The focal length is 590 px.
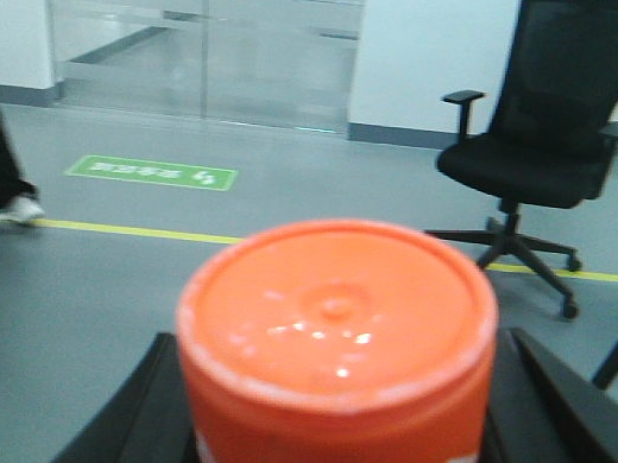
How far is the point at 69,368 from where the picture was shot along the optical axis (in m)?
1.56

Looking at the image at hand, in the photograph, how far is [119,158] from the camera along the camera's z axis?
112.94 inches

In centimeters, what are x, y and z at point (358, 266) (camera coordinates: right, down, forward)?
(0.7, 0.5, 8.9)

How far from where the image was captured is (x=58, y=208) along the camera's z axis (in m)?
2.35

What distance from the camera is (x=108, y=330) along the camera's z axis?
1703 millimetres

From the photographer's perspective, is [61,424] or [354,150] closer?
[61,424]

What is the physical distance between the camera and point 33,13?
3.24 meters

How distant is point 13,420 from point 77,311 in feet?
1.39

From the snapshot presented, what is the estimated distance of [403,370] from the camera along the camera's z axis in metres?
0.07

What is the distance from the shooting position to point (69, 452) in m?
0.08

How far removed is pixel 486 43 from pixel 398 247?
336.4 cm

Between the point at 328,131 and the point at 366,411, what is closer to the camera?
the point at 366,411

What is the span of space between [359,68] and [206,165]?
3.429 ft

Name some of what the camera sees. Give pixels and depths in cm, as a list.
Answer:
- orange capacitor (338,359): 7.5 cm

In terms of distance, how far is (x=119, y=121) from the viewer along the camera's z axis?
3364 mm

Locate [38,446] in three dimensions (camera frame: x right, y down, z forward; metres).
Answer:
(-0.586, 0.469, 1.339)

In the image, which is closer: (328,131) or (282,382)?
(282,382)

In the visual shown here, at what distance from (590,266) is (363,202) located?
0.96m
